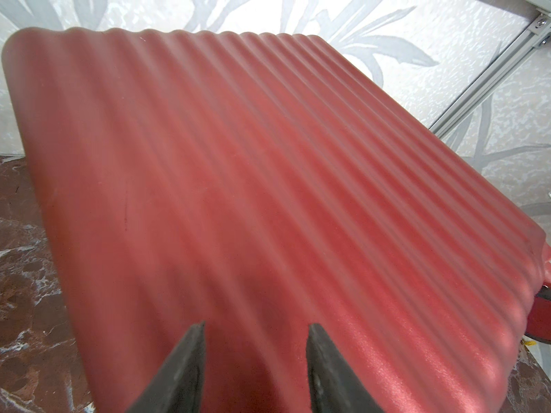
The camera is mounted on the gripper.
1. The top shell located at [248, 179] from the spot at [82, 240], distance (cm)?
9.2
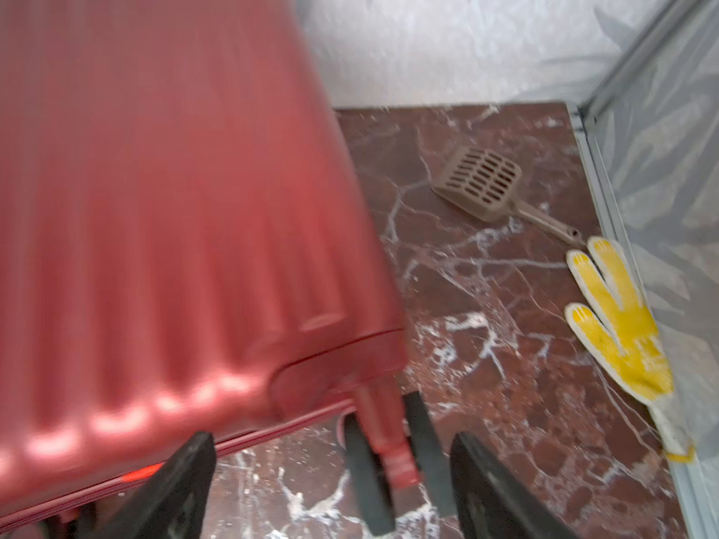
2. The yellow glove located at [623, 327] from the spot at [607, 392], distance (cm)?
7.3
